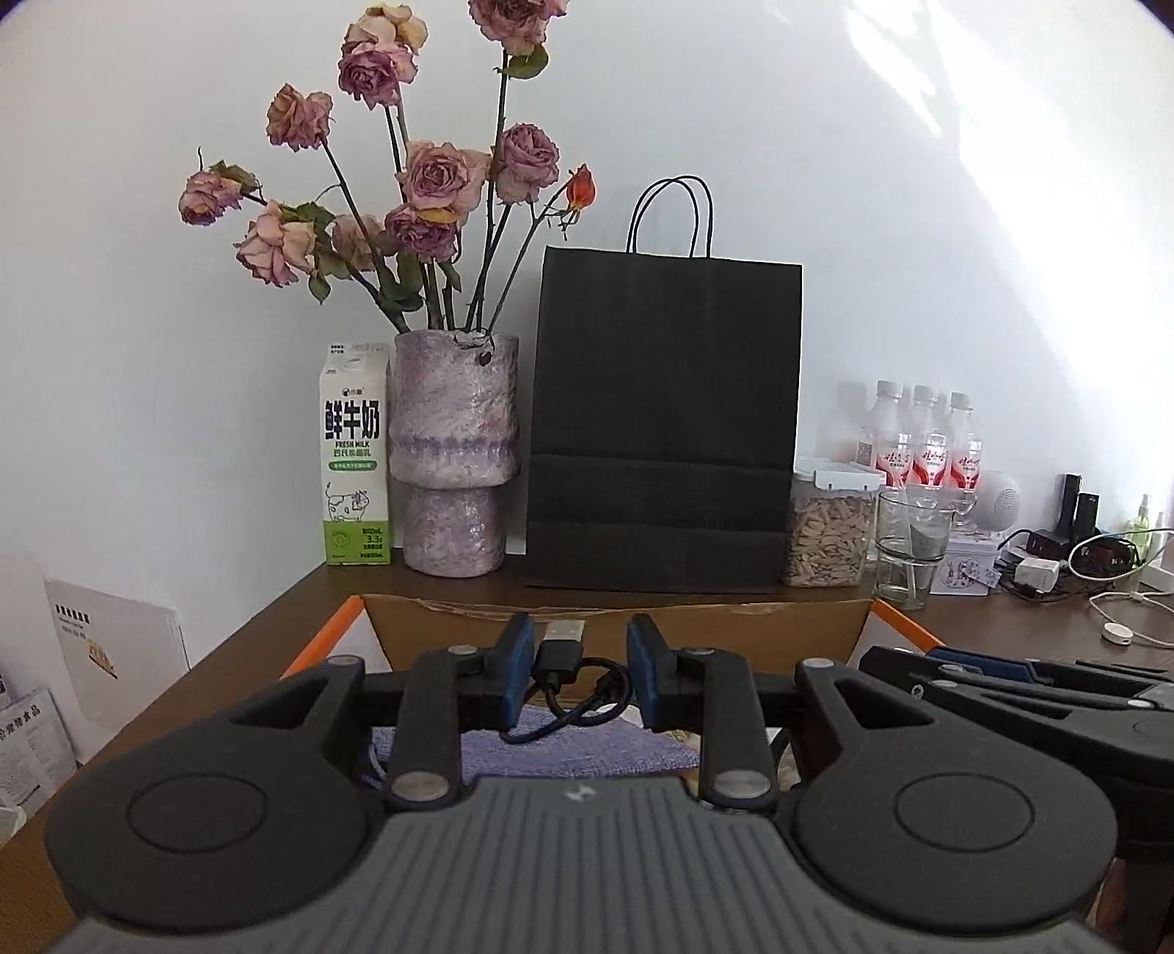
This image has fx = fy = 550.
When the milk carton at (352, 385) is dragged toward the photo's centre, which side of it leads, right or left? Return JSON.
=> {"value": "right"}
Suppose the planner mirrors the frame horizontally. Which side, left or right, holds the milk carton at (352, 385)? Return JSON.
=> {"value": "right"}
